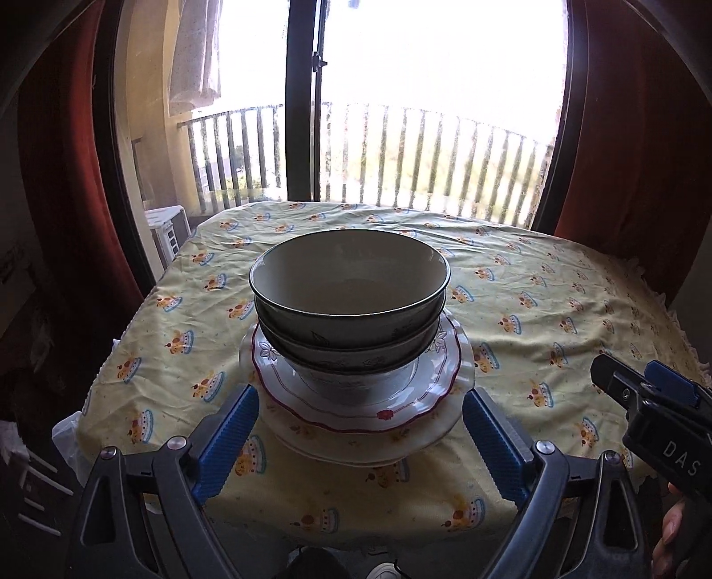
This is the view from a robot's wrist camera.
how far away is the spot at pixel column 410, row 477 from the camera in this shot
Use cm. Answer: 18.7 cm
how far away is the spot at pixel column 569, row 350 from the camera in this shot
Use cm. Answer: 29.3 cm
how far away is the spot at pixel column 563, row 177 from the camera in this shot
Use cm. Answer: 59.4 cm
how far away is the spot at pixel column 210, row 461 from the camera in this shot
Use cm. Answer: 6.5 cm
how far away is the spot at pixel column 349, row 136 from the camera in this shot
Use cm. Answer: 65.9 cm
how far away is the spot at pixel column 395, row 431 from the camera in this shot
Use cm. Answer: 17.7 cm
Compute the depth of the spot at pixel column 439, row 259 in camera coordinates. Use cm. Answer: 17.9 cm
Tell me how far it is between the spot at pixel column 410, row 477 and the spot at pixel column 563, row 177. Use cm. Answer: 89.8 cm
